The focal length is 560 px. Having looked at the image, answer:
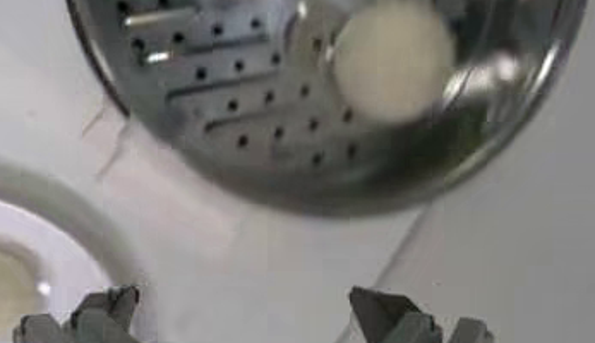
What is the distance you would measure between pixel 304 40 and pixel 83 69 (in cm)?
20.0

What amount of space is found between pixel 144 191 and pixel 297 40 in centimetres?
20.6

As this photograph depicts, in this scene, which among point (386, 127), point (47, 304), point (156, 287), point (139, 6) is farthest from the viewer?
point (156, 287)

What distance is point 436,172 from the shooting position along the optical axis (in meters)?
0.328

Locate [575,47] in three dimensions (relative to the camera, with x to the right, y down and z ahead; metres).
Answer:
(0.293, -0.133, 0.643)

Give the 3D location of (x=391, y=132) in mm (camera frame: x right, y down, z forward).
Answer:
(61, -26, 385)

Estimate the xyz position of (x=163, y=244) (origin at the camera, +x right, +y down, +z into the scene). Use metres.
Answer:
(-0.120, 0.065, 0.492)

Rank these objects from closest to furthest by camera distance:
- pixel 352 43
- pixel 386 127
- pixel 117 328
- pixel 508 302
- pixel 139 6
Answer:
pixel 117 328 < pixel 139 6 < pixel 352 43 < pixel 386 127 < pixel 508 302

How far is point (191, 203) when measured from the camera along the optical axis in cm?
49.7

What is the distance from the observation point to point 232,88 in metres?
0.345

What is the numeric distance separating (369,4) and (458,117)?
0.091m

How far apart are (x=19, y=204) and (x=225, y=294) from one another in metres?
0.202

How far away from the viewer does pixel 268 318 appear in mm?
543

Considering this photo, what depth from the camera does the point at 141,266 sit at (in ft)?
1.597

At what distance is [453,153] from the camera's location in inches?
13.20

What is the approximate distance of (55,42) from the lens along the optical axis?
432mm

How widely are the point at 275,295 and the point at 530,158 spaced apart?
316mm

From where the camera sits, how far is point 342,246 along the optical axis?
56.4 centimetres

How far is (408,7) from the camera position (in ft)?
1.152

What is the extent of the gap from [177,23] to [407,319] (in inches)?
8.59

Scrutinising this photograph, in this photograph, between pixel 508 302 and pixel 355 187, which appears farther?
pixel 508 302

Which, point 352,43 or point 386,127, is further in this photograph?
point 386,127

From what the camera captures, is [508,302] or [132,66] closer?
[132,66]
